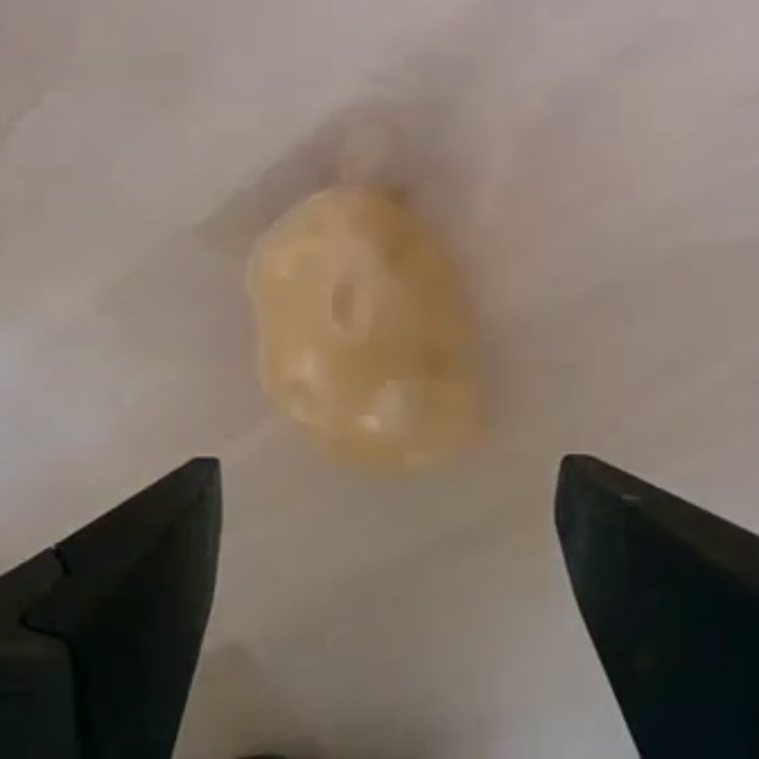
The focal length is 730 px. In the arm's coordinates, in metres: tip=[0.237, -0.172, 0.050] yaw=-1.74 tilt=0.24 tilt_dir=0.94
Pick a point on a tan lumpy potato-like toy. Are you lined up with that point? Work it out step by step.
Tan lumpy potato-like toy: at (364, 319)
Going straight down, the gripper lands at: (389, 427)
Offset right in the image ≈ -0.005 m
Offset up in the image ≈ 0.021 m
Image right, in the arm's axes = (cos(yaw), sin(yaw)) = (cos(-1.74), sin(-1.74)) = (-0.168, -0.986)
Image up, in the arm's axes = (-sin(yaw), cos(yaw)) = (0.986, -0.168)
Move = offset right × image right + offset up × image up = -0.005 × (-0.168, -0.986) + 0.021 × (0.986, -0.168) = (0.022, 0.001) m
Target = tip + move = (0.237, -0.172) + (0.022, 0.001) = (0.259, -0.171) m
Distance to move = √(0.022² + 0.001²) = 0.022 m
Lined up (within 0.02 m)? 0.022 ≥ 0.02, so no
